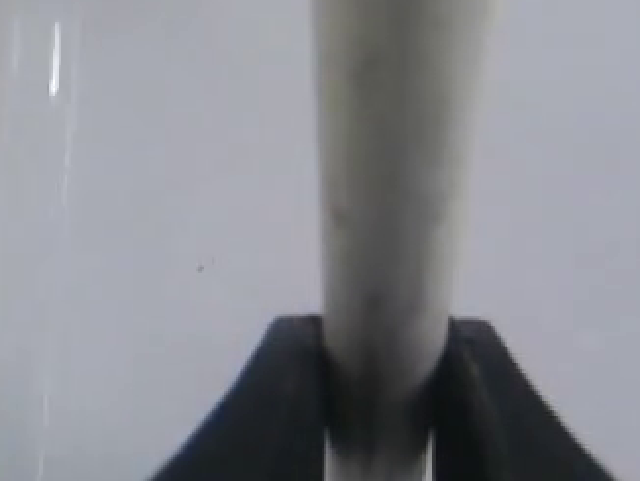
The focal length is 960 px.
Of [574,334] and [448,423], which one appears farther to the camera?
[574,334]

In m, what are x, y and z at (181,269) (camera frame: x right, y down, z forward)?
(-0.027, 0.006, 0.195)

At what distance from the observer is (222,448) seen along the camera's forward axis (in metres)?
0.088

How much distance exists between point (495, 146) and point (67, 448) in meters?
0.106

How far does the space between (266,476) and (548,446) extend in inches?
1.00

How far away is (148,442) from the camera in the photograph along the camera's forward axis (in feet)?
0.682

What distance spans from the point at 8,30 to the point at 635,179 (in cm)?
12.9

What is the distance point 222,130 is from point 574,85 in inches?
2.84

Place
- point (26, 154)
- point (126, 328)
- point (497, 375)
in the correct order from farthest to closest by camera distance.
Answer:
point (126, 328), point (26, 154), point (497, 375)

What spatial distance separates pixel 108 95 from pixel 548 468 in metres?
0.121

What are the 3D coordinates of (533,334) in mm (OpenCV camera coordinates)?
(47, 21, 214)

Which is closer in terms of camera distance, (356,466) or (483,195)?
(356,466)

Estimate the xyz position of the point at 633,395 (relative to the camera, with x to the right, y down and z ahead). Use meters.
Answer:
(0.072, 0.035, 0.224)

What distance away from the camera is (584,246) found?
0.683ft

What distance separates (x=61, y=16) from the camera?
171 millimetres

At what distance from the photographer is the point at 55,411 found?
0.662 feet

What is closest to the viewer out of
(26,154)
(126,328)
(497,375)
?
(497,375)

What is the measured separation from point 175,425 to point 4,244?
0.172 feet

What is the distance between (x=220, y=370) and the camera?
0.205 m

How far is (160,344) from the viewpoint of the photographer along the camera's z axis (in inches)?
7.89

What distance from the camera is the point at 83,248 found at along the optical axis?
0.624ft

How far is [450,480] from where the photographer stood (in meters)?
0.101

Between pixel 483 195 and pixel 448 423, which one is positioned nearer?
pixel 448 423
